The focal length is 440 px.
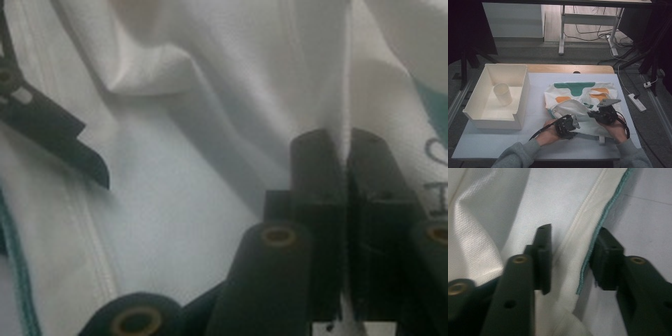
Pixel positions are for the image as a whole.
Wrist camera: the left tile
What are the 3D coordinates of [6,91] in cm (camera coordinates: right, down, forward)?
(-6.4, -2.3, 14.2)

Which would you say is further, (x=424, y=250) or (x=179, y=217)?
(x=179, y=217)

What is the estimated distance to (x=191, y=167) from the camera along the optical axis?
0.173m

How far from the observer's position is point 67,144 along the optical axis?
0.150 meters

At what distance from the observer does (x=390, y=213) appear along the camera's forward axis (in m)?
0.072

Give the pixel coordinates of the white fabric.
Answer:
(327, 51)

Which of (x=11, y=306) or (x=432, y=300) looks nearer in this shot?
(x=432, y=300)

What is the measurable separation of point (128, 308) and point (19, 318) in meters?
0.107

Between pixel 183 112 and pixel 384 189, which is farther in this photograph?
pixel 183 112

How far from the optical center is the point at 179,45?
159 mm

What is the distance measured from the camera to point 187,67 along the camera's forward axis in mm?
163

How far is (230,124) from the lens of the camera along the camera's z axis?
0.536ft

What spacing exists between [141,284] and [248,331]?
0.104 m

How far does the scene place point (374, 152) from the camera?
0.293ft

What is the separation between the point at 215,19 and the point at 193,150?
6.2 cm

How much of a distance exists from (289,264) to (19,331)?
0.134 m

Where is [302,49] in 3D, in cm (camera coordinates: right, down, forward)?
(2.1, -3.1, 11.1)

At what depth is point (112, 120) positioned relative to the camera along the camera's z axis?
18.5 cm
